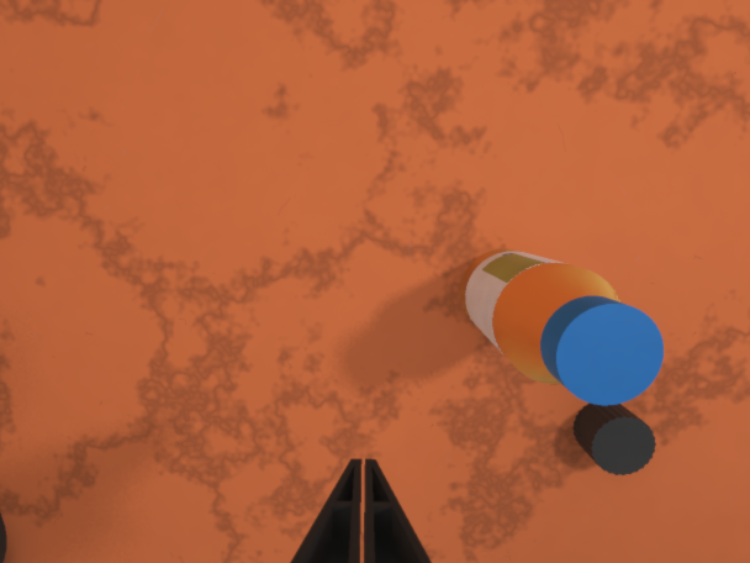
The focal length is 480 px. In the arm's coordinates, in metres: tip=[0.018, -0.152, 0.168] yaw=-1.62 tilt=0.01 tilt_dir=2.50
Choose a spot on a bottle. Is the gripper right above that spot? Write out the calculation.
Bottle: pixel (563, 325)
Going straight down, the gripper lands at: (367, 331)
Error right in the image ≈ 0.057 m
Error up in the image ≈ 0.031 m
Image right, in the arm's axes = (cos(yaw), sin(yaw)) = (cos(-1.62), sin(-1.62)) = (-0.049, -0.999)
Image up, in the arm's axes = (-sin(yaw), cos(yaw)) = (0.999, -0.049)
Move = error right × image right + error up × image up = 0.057 × (-0.049, -0.999) + 0.031 × (0.999, -0.049) = (0.028, -0.058) m
New position = tip + move = (0.018, -0.152) + (0.028, -0.058) = (0.046, -0.210) m
Length of the move = √(0.028² + (-0.058)²) = 0.064 m
Lined up (within 0.02 m)? 0.064 ≥ 0.02, so no
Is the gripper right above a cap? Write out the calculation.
Cap: pixel (614, 437)
Going straight down, the gripper lands at: (367, 331)
Error right in the image ≈ 0.123 m
Error up in the image ≈ -0.046 m
Image right, in the arm's axes = (cos(yaw), sin(yaw)) = (cos(-1.62), sin(-1.62)) = (-0.049, -0.999)
Image up, in the arm's axes = (-sin(yaw), cos(yaw)) = (0.999, -0.049)
Move = error right × image right + error up × image up = 0.123 × (-0.049, -0.999) + (-0.046) × (0.999, -0.049) = (-0.052, -0.121) m
New position = tip + move = (0.018, -0.152) + (-0.052, -0.121) = (-0.034, -0.273) m
Length of the move = √((-0.052)² + (-0.121)²) = 0.132 m
Lined up (within 0.02 m)? 0.132 ≥ 0.02, so no
